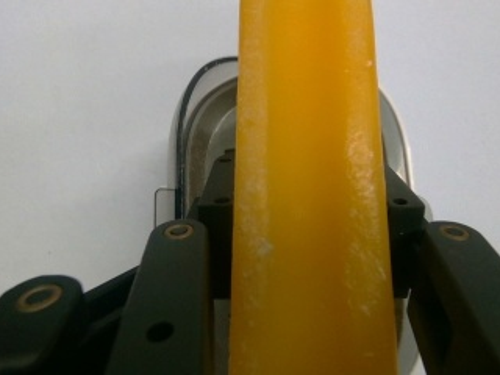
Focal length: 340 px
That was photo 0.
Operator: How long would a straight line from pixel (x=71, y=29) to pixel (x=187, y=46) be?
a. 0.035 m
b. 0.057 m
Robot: b.
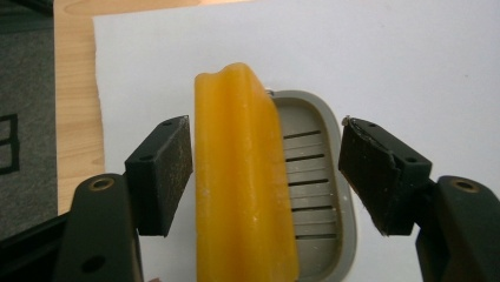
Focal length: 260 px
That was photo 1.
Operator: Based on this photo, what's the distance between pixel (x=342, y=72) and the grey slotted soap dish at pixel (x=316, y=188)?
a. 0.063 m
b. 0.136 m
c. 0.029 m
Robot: b.
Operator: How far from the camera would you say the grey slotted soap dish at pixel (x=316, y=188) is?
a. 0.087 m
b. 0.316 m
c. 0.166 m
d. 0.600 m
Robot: c.
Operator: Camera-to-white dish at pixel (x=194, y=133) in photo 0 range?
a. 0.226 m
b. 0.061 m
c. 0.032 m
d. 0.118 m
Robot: d.
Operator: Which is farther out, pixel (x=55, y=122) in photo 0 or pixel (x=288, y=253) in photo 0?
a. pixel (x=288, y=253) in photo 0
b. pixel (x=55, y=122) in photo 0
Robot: b.
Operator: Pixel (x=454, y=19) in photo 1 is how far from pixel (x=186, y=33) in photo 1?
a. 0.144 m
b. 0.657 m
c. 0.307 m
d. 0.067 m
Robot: c.
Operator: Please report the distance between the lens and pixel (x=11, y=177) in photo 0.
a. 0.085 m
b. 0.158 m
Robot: b.
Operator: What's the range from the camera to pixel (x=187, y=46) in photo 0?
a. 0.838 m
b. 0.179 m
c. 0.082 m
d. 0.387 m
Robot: b.
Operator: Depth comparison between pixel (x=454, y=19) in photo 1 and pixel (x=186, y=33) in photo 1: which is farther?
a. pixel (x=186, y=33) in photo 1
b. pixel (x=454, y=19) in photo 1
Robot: b.
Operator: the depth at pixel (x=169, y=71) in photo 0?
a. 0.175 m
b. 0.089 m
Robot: a.
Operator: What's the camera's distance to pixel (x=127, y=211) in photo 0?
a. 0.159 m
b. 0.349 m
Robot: a.
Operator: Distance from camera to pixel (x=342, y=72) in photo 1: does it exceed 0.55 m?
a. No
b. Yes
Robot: a.
